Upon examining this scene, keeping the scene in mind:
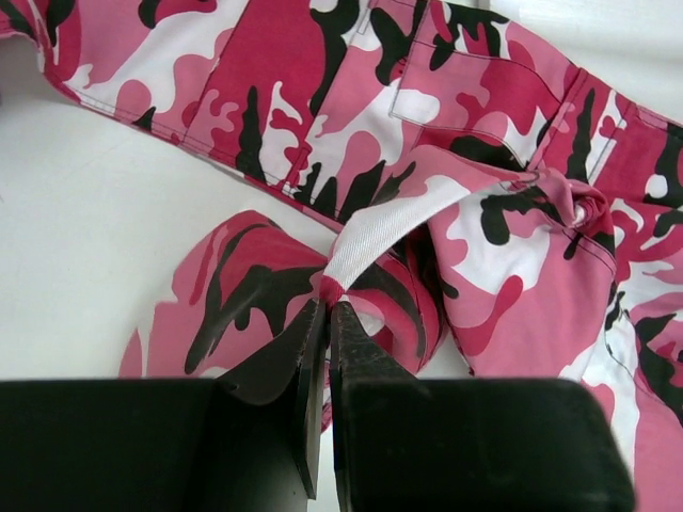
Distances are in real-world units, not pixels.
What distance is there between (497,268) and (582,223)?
0.263ft

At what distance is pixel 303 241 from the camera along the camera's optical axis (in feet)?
1.20

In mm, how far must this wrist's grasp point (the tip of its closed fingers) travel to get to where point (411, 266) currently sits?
141

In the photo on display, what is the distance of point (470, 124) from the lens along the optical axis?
35.1cm

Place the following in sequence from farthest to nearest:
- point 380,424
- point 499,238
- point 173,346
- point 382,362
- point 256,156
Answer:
point 256,156 → point 173,346 → point 499,238 → point 382,362 → point 380,424

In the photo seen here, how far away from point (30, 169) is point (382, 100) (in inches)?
12.13

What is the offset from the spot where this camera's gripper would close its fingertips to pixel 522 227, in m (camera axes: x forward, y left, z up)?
(0.139, -0.129, 0.040)

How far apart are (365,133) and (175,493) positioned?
362mm

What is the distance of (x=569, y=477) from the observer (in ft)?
0.09

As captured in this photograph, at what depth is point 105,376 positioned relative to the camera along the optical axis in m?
0.35

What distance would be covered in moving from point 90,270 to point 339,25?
0.30 metres

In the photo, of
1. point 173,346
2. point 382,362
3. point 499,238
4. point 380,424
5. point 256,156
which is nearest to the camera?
point 380,424

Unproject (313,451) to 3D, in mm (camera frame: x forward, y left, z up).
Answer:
(106, 8, -48)

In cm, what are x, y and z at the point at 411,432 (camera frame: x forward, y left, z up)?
(3.1, -0.5, -1.3)

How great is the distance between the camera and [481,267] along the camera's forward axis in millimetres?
273

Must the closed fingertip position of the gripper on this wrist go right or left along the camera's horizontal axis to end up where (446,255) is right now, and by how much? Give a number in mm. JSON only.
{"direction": "right", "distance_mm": 69}

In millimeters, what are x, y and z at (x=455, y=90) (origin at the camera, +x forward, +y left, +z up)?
(362, -96, 150)

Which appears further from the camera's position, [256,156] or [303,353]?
[256,156]

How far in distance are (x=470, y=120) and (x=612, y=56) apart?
0.17 meters

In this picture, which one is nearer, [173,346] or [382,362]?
[382,362]

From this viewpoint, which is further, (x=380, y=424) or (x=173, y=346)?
(x=173, y=346)

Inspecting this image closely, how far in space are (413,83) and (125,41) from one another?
25.2cm

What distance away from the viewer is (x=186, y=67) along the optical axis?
0.36 meters

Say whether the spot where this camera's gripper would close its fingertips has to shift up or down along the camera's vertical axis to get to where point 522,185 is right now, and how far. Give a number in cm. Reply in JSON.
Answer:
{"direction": "up", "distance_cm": 6.8}

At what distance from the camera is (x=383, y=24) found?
0.37 m

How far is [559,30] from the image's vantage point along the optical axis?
38.5 centimetres

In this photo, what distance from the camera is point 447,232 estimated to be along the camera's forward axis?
25.9cm
